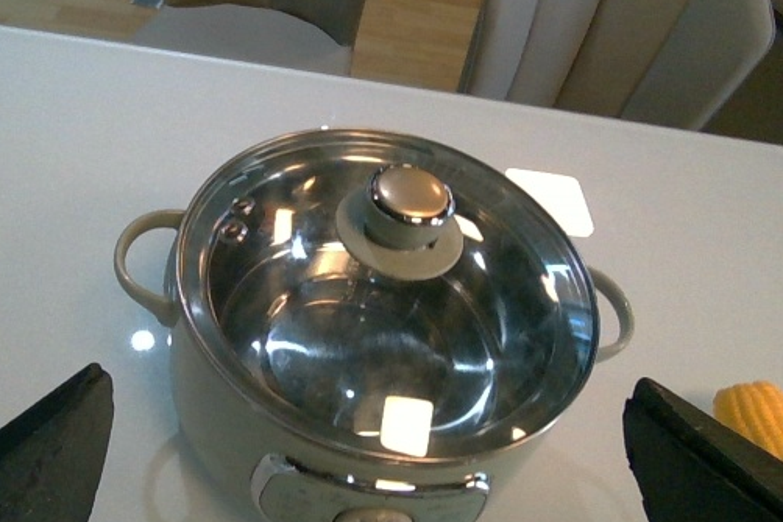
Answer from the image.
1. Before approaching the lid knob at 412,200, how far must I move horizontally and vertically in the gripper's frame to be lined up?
Right 4.2 cm, down 5.7 cm
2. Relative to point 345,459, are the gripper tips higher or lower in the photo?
Higher
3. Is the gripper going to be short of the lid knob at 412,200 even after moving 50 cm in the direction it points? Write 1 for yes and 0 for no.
0
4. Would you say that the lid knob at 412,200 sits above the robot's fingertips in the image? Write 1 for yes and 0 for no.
1
